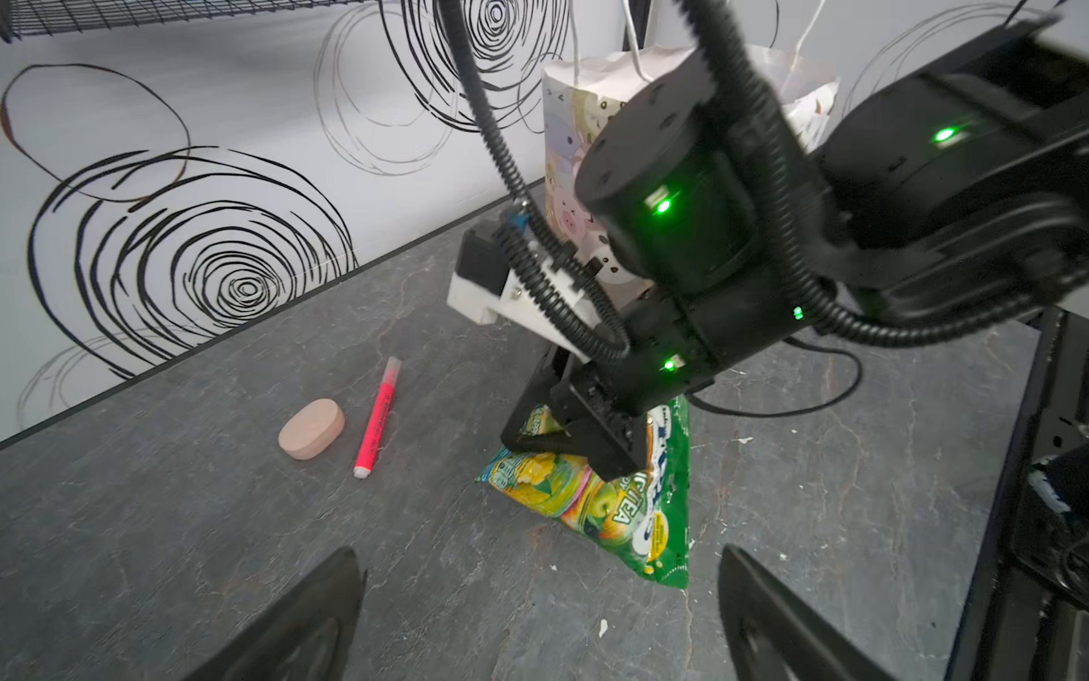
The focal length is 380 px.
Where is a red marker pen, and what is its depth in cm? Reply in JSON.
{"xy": [376, 418], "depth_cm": 39.7}
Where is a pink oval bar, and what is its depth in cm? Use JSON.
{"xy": [312, 428], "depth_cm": 37.6}
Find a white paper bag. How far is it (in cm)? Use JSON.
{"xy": [565, 165], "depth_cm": 33.9}
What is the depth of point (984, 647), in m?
0.288
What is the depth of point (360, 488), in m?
0.364
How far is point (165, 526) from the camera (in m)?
0.343
